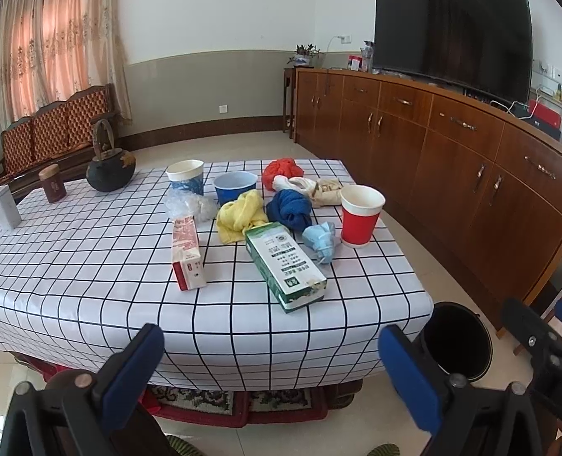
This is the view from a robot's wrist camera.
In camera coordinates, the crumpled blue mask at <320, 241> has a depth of 352mm.
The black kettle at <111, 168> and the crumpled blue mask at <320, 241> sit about 541mm from each other.
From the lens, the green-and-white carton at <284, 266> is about 301mm away.
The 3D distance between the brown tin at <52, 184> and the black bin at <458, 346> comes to 1292mm.
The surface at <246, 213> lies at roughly 389mm from the camera.
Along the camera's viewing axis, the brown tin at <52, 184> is 514mm out.
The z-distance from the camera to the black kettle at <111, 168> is 528mm.
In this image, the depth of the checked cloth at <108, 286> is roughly 306mm.
